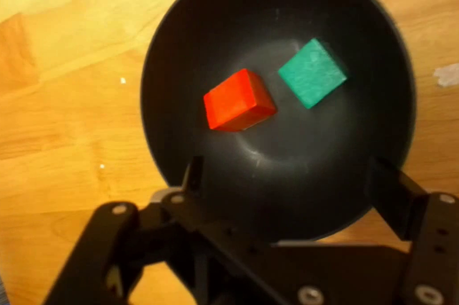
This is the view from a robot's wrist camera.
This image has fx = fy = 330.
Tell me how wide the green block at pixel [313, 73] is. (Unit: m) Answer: Roughly 0.034 m.
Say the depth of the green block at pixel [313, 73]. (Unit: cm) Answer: Its depth is about 22.1 cm.
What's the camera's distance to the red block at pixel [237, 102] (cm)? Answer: 22.8 cm.
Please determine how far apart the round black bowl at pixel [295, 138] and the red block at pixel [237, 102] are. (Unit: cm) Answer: Around 5.8 cm, point to point.
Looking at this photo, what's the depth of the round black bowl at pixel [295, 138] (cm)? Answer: Its depth is about 25.4 cm.
